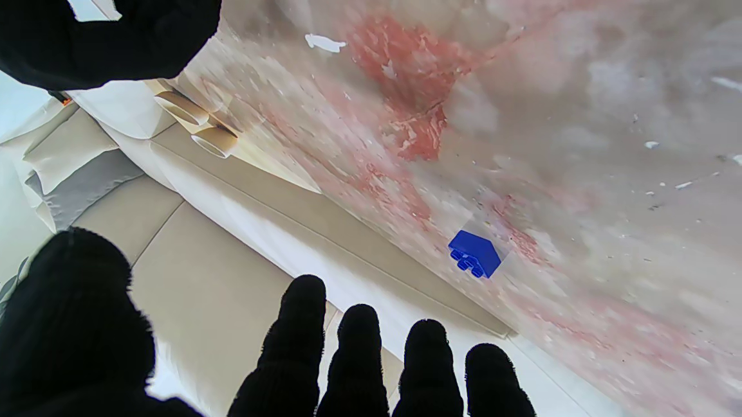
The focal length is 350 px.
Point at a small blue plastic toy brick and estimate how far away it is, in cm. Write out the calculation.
Location: (474, 254)
Endpoints: (450, 242), (497, 266)
Size in pixels = √((497 − 450)² + (266 − 242)²) = 53 px
Actual size ≈ 4.2 cm
Distance = focal length × actual size ÷ size in pixels = 350 × 4.2 ÷ 53 = 27.7 cm
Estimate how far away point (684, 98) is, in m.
0.105
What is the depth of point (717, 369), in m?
0.199
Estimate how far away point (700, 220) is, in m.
0.134
